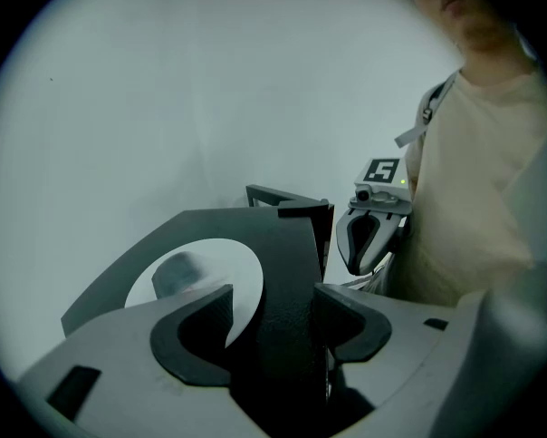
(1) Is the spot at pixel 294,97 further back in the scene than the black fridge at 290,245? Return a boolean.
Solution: True
